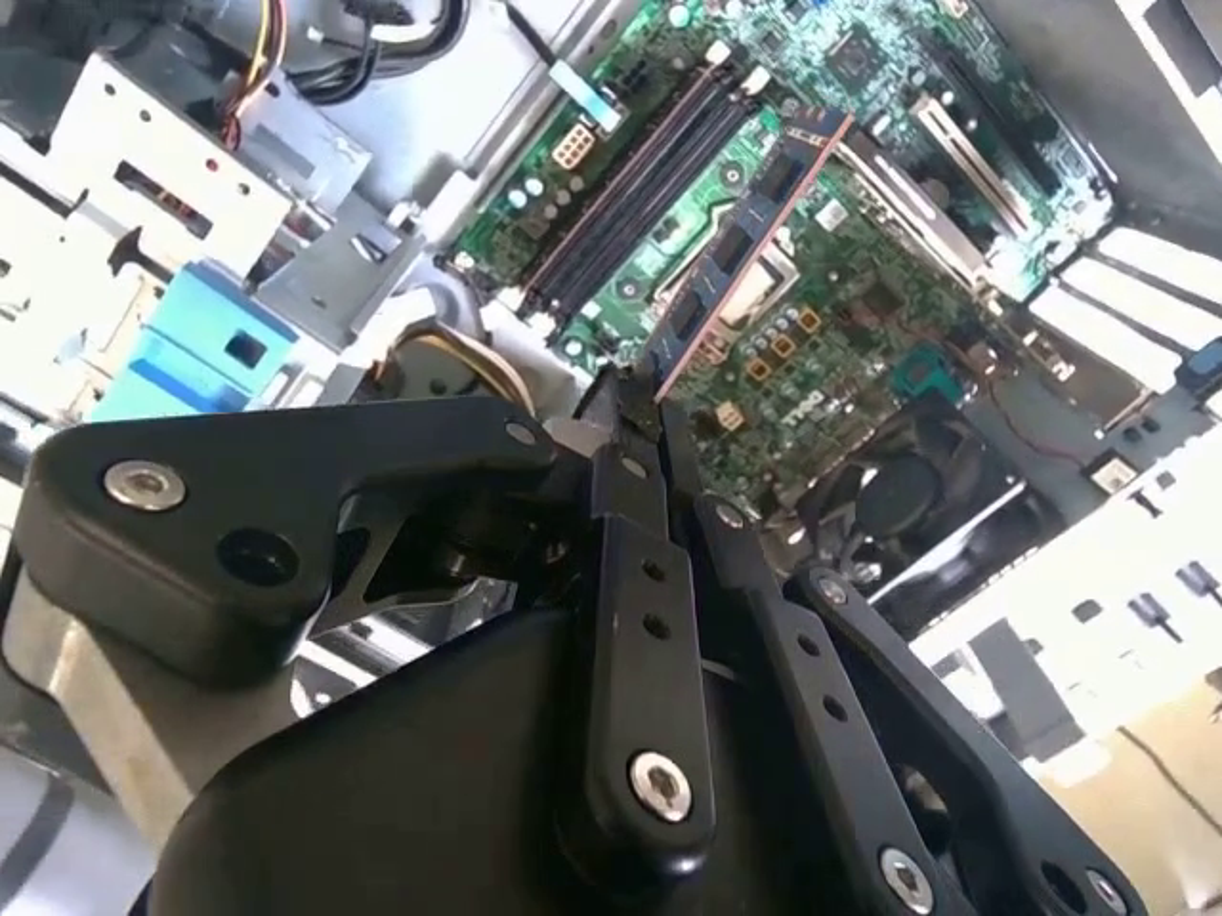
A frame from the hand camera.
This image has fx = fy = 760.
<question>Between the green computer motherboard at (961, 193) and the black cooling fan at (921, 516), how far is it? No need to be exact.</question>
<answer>167mm</answer>
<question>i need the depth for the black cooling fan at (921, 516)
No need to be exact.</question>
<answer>325mm</answer>
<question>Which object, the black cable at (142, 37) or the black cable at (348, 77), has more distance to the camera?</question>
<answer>the black cable at (348, 77)</answer>
